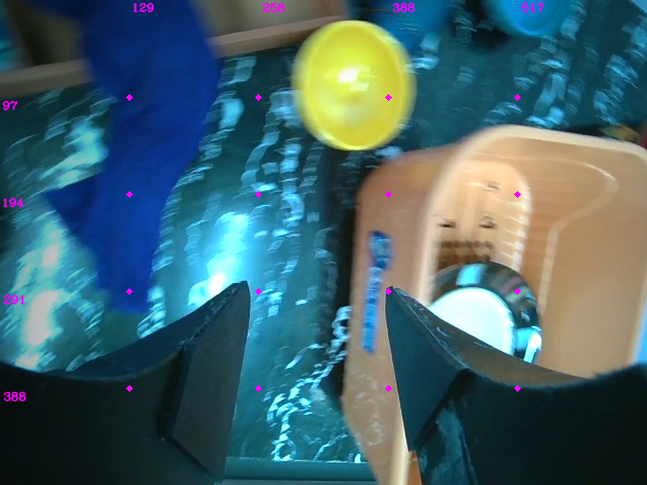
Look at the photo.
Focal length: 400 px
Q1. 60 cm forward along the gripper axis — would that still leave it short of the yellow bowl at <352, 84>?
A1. no

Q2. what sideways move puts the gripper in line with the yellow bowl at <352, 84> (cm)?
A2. 2.7 cm right

